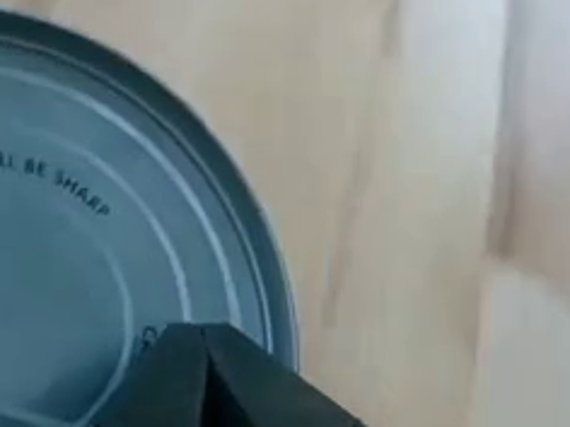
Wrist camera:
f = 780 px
Which one is closer to the lens, pixel column 307, row 107 or pixel column 563, row 90, in this image? -> pixel column 307, row 107
Can you tell how far pixel column 481, row 90 is from the camera? Answer in cm. Number only. -> 19.0
Please tell me whether pixel column 518, row 85 or pixel column 329, row 353 is farther from the camera. -> pixel column 518, row 85
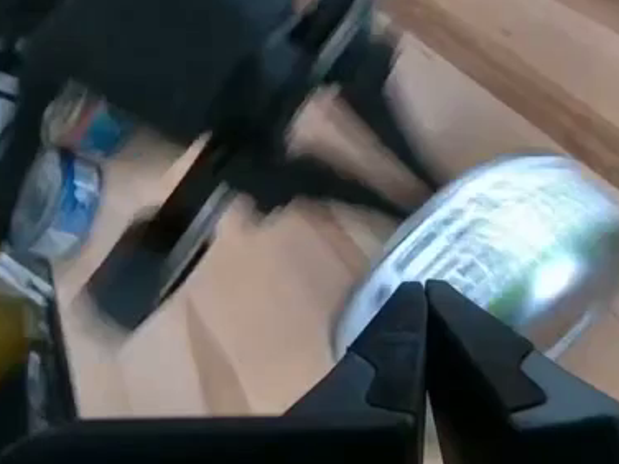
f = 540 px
Which one is closer to the lens, pixel column 61, row 339 or pixel column 267, row 331, in this image? -> pixel column 267, row 331
Can you tell how far pixel column 560, row 0 is from the camera? Answer in cm. Number only. -> 19.6
Please tell me whether pixel column 453, row 91 or pixel column 216, row 27 is farther from the camera. -> pixel column 453, row 91
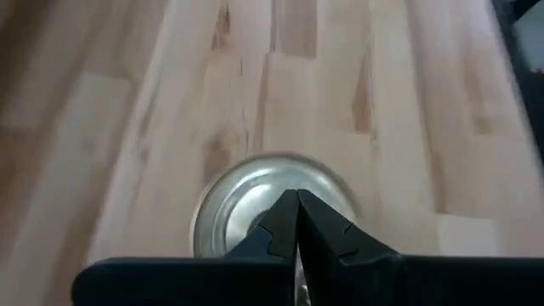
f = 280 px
Which one is closer to the lens, pixel column 21, row 105 or pixel column 308, row 18, in this image? -> pixel column 21, row 105
Can you tell how far pixel column 515, row 150 is from the camera? Answer in cm. Number only. -> 22.0
Please tell me whether pixel column 386, row 129 or pixel column 63, row 209 is farther from the camera. -> pixel column 386, row 129
